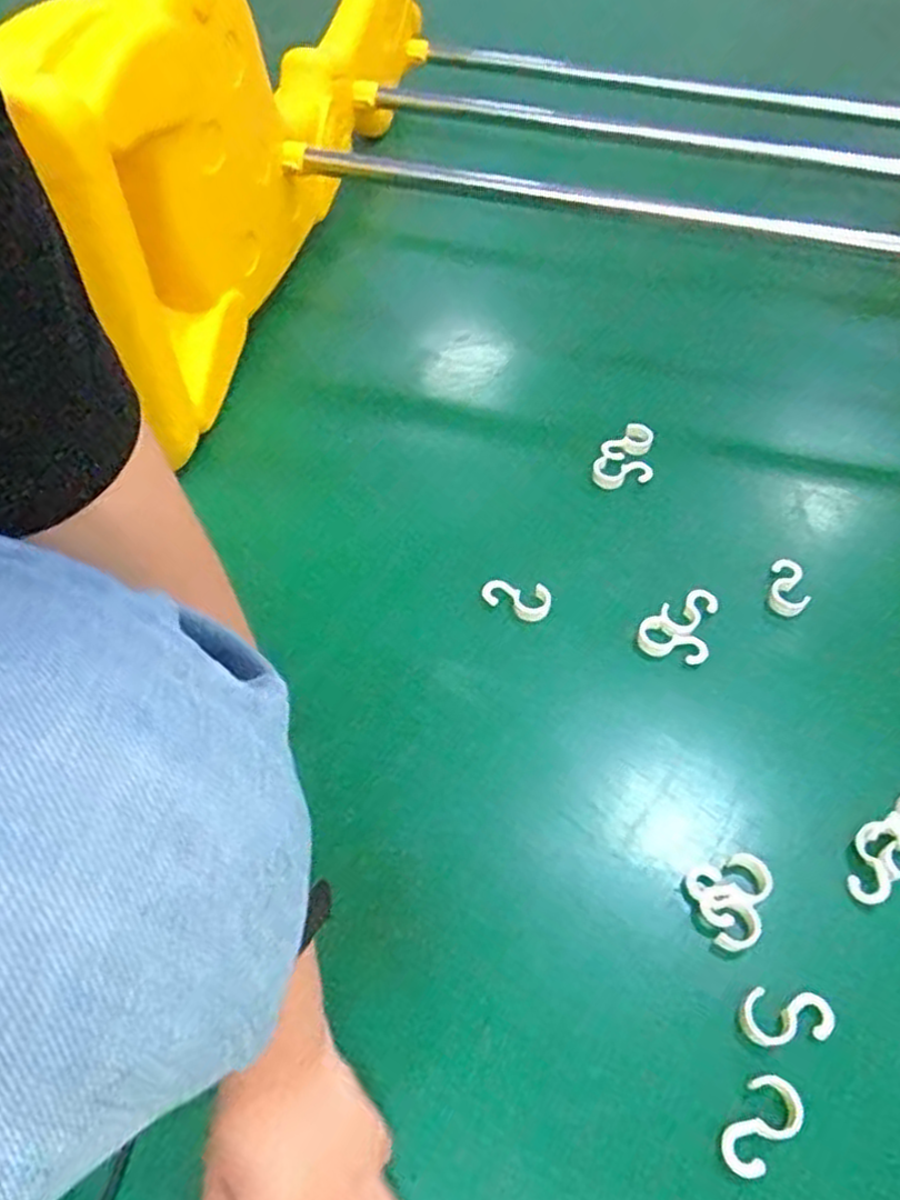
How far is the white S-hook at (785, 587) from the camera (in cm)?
71.8
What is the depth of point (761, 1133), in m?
0.470
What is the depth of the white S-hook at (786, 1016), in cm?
50.9
